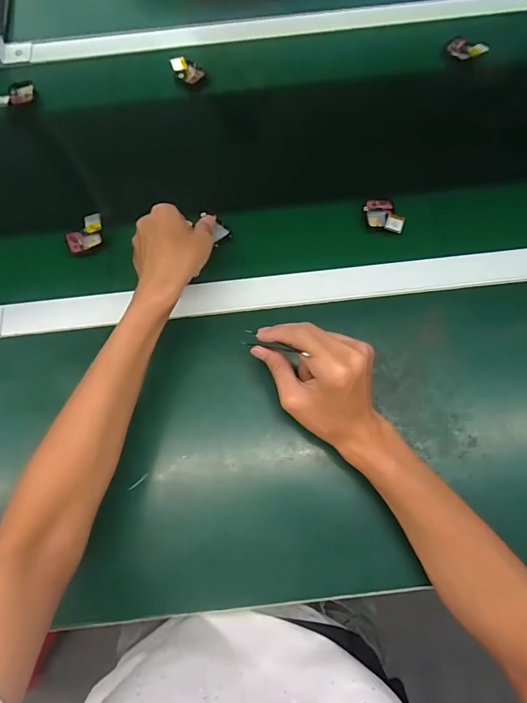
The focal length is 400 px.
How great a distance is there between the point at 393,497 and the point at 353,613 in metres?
0.26

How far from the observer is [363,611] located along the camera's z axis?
0.53 m

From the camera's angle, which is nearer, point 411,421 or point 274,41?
point 411,421

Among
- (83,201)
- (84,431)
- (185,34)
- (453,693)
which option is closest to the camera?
(84,431)

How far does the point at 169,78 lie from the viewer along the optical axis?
0.57 meters

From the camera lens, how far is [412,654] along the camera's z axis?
1035mm

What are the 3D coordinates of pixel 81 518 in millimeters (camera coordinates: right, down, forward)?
(-147, 134, 319)

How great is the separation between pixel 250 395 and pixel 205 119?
44.5 cm

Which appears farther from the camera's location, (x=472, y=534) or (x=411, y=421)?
(x=411, y=421)

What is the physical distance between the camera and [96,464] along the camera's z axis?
326mm

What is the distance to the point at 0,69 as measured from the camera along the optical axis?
58.9 cm

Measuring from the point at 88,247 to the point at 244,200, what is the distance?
285mm

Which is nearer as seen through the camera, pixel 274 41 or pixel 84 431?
pixel 84 431

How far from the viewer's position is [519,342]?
44.1 cm

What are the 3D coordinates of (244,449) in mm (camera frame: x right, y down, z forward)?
(-20, 103, 417)

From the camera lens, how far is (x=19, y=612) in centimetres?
26.0

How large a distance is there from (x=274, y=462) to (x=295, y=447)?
0.03 meters

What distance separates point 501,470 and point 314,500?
0.632 feet

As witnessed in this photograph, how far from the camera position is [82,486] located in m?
0.32

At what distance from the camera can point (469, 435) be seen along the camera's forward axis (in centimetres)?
41.0

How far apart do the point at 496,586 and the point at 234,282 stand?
390mm

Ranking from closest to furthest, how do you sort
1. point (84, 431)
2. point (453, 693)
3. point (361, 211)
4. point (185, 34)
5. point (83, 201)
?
point (84, 431) → point (361, 211) → point (185, 34) → point (83, 201) → point (453, 693)

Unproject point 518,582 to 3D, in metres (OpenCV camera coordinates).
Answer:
(0.210, 0.190, 0.326)
